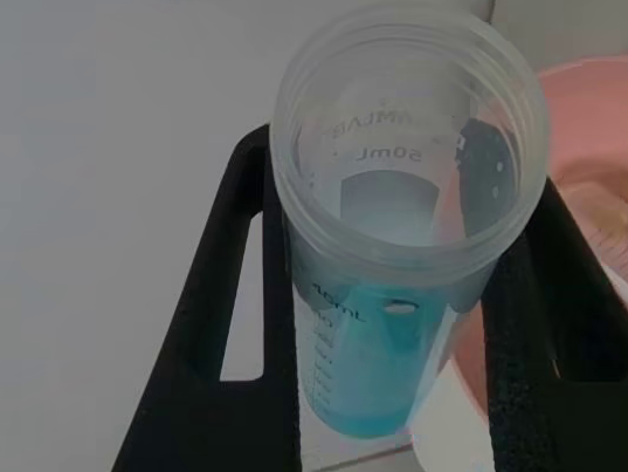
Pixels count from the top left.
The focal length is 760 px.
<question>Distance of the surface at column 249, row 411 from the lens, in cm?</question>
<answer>Approximately 8 centimeters.</answer>
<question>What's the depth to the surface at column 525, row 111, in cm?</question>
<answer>Depth: 10 centimeters.</answer>
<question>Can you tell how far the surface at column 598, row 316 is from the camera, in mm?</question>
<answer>Around 86 millimeters.</answer>
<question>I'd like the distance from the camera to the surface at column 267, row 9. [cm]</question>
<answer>Maybe 30 centimeters.</answer>
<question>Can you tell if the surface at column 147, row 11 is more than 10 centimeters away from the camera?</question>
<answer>Yes.</answer>
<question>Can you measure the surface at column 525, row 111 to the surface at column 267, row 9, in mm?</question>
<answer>Around 225 millimeters, point to point.</answer>
